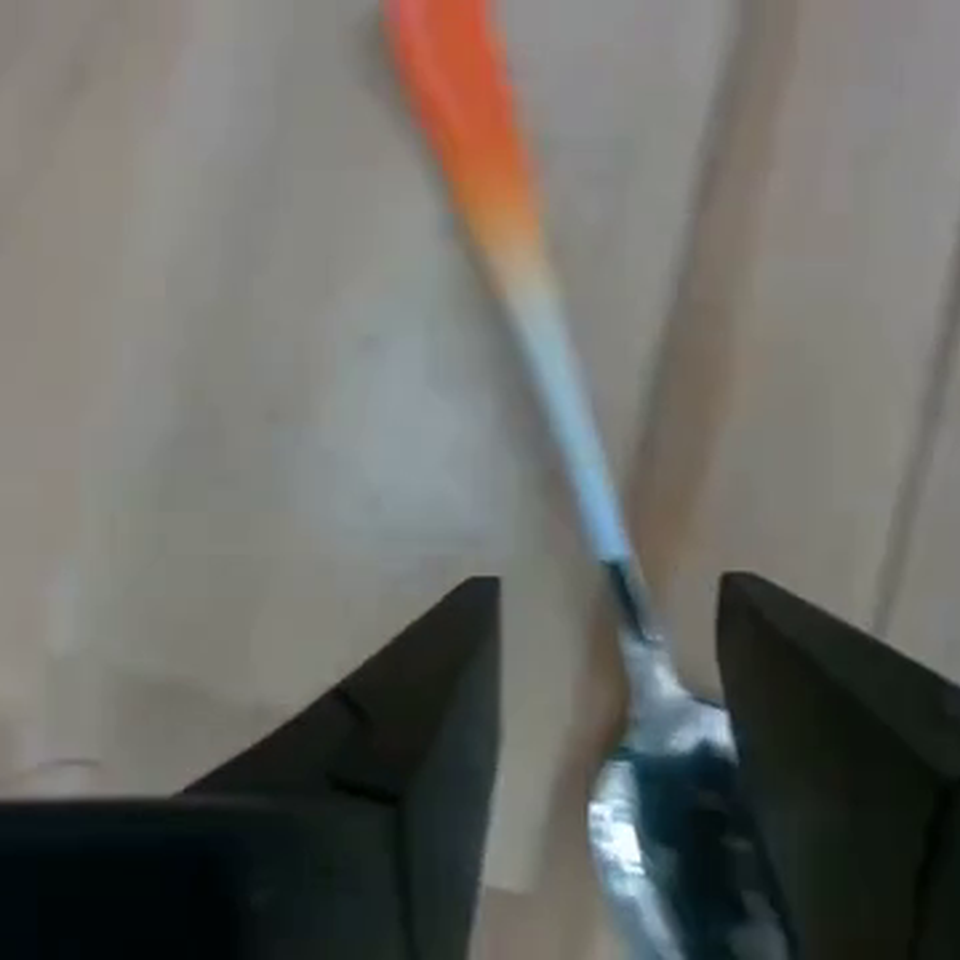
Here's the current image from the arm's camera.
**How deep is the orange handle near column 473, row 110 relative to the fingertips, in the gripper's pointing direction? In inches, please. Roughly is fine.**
About 2 in.

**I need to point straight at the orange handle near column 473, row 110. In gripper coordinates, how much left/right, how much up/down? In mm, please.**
Move the gripper 22 mm left and 61 mm up.

